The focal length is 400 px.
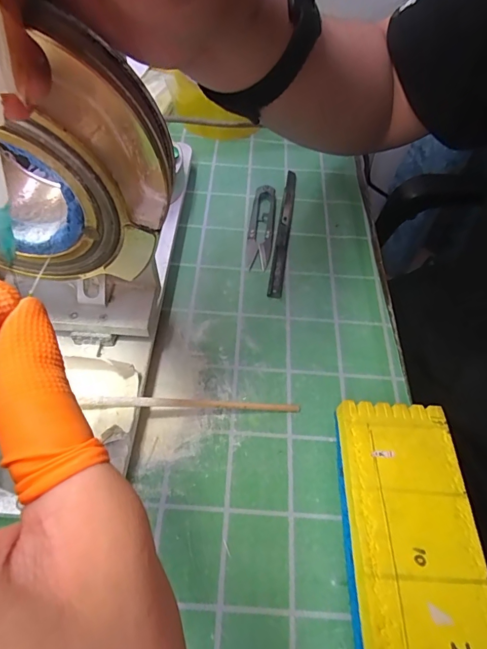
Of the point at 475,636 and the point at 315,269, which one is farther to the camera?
the point at 315,269

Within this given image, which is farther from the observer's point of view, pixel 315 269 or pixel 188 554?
pixel 315 269

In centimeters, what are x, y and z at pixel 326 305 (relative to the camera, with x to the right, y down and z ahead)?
(6.8, -1.6, 32.9)

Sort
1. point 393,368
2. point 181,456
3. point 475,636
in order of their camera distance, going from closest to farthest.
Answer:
point 475,636
point 181,456
point 393,368

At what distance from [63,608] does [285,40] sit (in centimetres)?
22.8

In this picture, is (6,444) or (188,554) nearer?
(6,444)

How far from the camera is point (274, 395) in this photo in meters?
0.282

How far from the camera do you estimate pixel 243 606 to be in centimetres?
21.2

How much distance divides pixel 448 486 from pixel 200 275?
232 mm

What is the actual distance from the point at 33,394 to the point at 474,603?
22.9 cm

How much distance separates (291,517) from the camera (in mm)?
237

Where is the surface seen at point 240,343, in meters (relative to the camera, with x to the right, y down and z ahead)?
(-0.002, 0.014, 0.303)

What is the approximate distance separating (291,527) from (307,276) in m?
0.197

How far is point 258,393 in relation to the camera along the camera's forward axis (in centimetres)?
28.3

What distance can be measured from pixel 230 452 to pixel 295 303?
0.133 m

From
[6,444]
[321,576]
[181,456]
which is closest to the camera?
[6,444]

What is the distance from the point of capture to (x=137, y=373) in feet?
0.839

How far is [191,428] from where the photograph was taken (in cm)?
26.6

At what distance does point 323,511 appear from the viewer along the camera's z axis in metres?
0.239

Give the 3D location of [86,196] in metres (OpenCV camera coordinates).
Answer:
(-0.062, -0.051, 0.159)

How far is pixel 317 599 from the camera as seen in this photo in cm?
21.6

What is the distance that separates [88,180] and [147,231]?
3.0 cm

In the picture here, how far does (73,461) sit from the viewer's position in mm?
95
